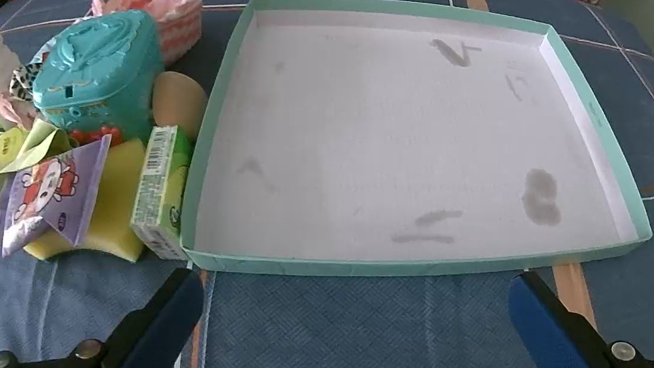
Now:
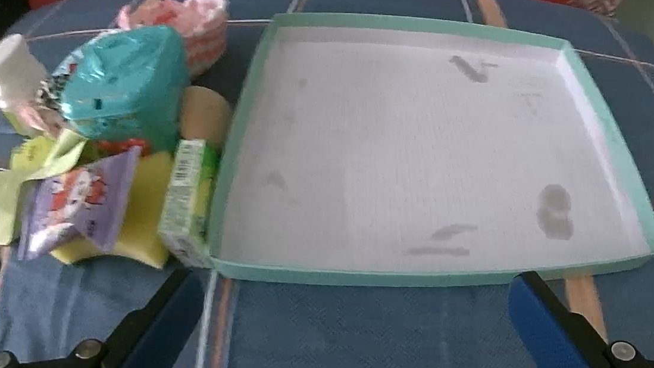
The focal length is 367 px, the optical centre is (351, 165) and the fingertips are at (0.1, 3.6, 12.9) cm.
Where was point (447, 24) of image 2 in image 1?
[429, 7]
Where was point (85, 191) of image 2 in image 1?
[55, 182]
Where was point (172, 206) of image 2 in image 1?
[144, 195]
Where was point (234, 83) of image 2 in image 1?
[210, 68]
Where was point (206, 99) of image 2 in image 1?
[180, 85]
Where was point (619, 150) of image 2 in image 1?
[605, 136]
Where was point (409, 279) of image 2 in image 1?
[392, 268]
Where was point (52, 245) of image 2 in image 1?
[24, 240]
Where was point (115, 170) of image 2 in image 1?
[85, 160]
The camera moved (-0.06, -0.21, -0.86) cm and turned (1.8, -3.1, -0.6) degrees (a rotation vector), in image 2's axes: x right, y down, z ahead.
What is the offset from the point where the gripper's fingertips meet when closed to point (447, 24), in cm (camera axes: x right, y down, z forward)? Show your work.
Same point in image 1: (429, 7)
Lens distortion: too large to triangulate
Estimated depth ≈ 31.3 cm
Right of the camera ≈ 8.9 cm
Down from the camera ≈ -13.0 cm
From the fingertips = (right, down, depth) − fingertips = (8.9, -13.0, 31.3) − (0.1, 3.6, 12.9) = (8.8, -16.6, 18.4) cm
Between the fingers? no
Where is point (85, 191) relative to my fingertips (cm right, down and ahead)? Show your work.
Same point in image 1: (55, 182)
Lens distortion: too large to triangulate
Estimated depth ≈ 15.9 cm
Right of the camera ≈ -14.3 cm
Down from the camera ≈ 1.4 cm
From the fingertips = (right, down, depth) − fingertips = (-14.3, 1.4, 15.9) − (0.1, 3.6, 12.9) = (-14.4, -2.2, 3.0) cm
Between the fingers? no
